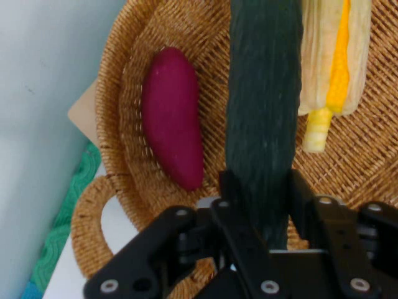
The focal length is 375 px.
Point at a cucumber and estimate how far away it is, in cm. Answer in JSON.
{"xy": [261, 124], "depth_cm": 17.5}
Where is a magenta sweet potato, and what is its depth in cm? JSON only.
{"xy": [173, 119], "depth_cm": 29.4}
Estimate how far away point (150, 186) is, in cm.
30.7
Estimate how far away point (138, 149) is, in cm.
30.8
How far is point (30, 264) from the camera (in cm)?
63.9
